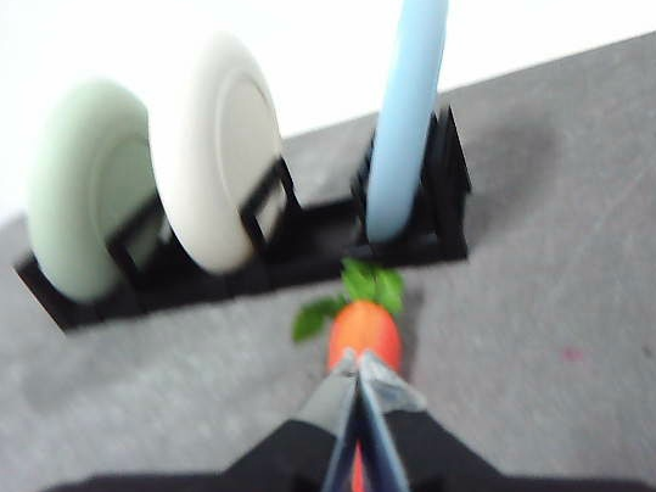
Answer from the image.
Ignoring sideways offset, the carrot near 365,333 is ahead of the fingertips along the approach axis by 7 inches.
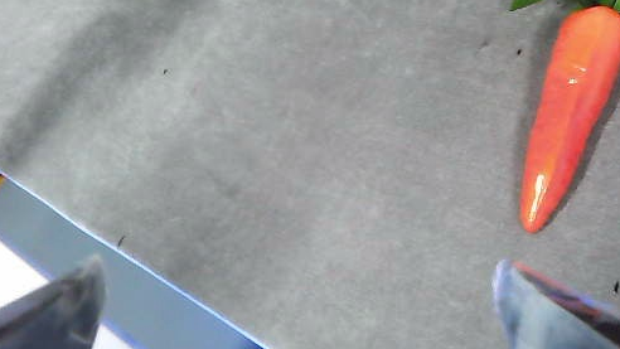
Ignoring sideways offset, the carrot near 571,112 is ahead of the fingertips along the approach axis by 8 inches.
